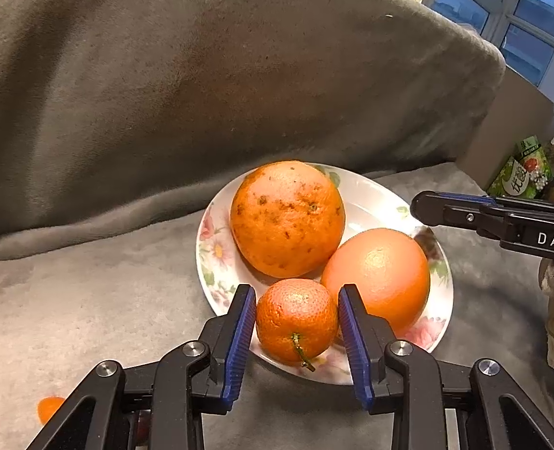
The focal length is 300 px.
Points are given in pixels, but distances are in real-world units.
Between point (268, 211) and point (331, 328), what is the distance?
0.075m

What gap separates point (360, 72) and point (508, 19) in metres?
1.941

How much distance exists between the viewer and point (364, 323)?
0.298ft

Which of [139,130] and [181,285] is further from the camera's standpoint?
[181,285]

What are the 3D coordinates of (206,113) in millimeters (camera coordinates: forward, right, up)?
(177, -46, 71)

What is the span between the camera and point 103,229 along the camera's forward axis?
0.640ft

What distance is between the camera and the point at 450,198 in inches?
6.51

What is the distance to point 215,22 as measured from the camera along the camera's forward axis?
13.2 centimetres

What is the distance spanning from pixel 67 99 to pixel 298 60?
14.9 centimetres

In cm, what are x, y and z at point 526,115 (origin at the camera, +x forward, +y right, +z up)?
(45.0, 54.8, 24.0)

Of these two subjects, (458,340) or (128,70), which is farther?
(458,340)

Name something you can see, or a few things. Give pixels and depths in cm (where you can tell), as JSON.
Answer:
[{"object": "grey blanket", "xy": [37, 306]}, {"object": "flowered plate", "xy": [206, 252], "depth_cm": 17.0}, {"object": "mandarin", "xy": [296, 320], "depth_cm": 10.9}]

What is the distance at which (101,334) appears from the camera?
0.145 meters

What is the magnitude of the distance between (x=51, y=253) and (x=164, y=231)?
9.2 cm

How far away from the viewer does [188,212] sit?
22.8 centimetres

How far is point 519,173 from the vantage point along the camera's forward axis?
1.752 ft

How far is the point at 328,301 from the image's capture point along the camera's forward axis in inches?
4.58

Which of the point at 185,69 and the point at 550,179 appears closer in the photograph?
the point at 185,69
